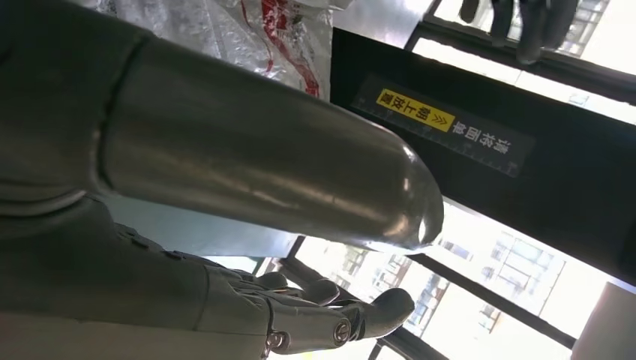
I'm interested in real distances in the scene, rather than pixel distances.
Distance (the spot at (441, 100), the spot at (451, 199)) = 0.11 m
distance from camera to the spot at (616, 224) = 0.30 m
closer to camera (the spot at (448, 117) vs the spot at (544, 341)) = The spot at (448, 117)
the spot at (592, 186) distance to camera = 0.31 m
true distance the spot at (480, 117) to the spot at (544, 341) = 2.53 m
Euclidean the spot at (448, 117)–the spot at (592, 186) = 0.15 m
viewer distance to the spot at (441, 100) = 0.37 m
